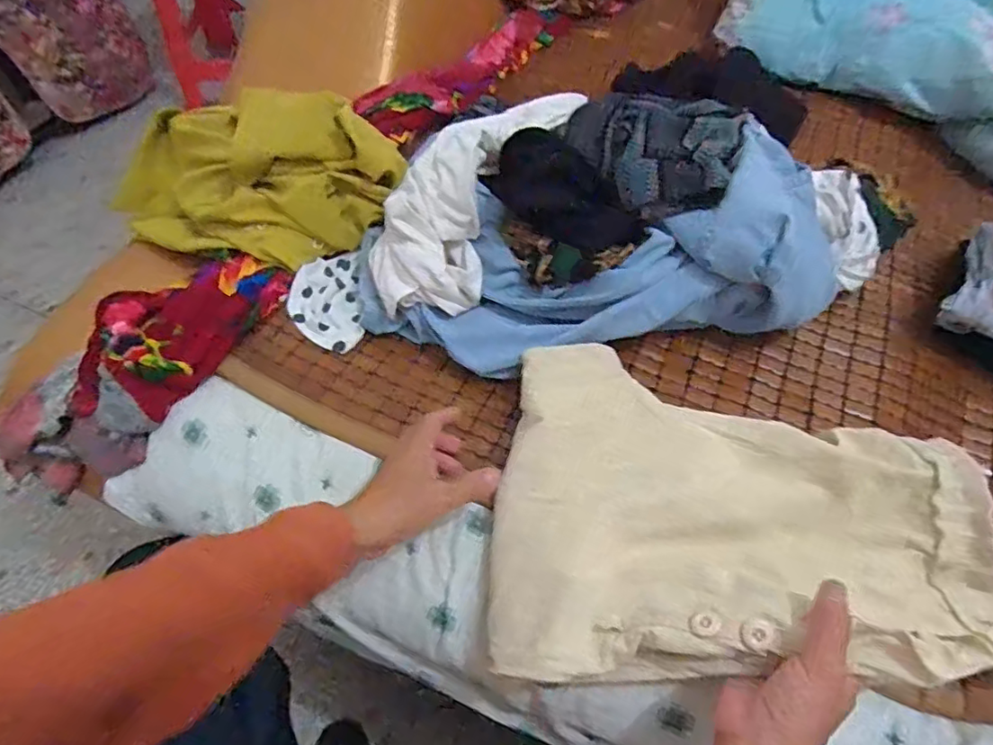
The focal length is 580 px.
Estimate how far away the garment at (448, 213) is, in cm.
60.8
